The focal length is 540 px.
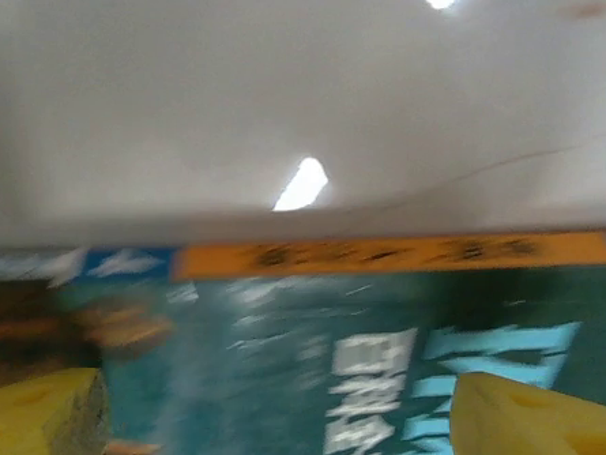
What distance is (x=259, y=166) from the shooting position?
0.08 meters

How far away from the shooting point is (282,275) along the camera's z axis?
85 millimetres

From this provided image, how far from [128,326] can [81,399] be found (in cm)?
1.3

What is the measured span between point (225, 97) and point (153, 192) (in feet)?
0.06

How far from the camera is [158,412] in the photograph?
0.10m

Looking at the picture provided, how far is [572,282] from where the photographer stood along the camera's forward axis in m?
0.09

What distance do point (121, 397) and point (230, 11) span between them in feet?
0.23

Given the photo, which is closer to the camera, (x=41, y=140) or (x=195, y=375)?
(x=41, y=140)

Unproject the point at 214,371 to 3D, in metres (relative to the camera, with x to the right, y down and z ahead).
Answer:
(-0.016, 0.026, 0.096)

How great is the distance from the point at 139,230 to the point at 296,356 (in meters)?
0.04

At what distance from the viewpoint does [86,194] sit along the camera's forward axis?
0.254 feet

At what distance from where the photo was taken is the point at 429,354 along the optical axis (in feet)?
0.33

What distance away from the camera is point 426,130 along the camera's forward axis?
0.08 meters

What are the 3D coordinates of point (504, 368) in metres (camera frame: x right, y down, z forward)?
(0.038, 0.027, 0.104)

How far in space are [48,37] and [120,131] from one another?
1.5 centimetres

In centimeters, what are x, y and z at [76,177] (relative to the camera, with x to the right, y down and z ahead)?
(-3.3, -0.7, 7.6)

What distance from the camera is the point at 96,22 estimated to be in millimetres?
63

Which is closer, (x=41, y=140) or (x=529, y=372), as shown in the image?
(x=41, y=140)

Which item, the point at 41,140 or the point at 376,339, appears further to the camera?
the point at 376,339

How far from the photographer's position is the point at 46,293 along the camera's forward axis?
0.08 meters

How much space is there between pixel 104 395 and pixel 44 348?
1.3 cm
